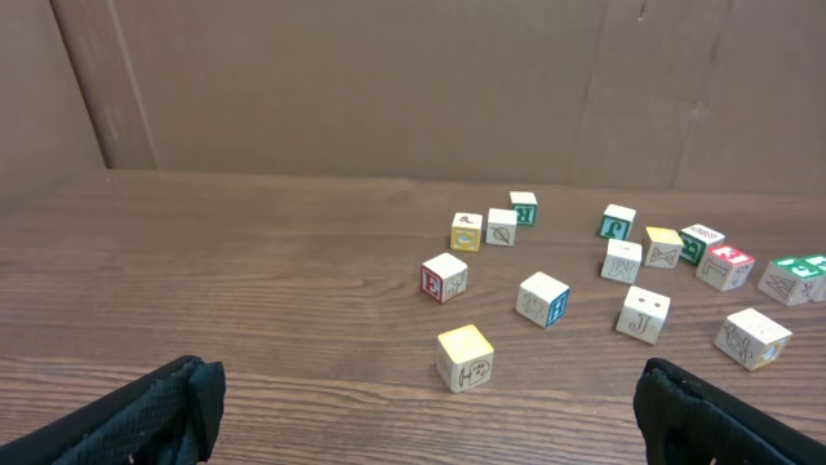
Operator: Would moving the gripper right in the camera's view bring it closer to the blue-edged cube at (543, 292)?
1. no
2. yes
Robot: 2. yes
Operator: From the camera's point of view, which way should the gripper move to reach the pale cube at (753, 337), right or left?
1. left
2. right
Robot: 2. right
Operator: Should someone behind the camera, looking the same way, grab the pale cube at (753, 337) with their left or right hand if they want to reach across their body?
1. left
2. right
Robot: 1. left
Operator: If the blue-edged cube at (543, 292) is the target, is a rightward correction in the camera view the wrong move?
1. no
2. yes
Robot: 1. no
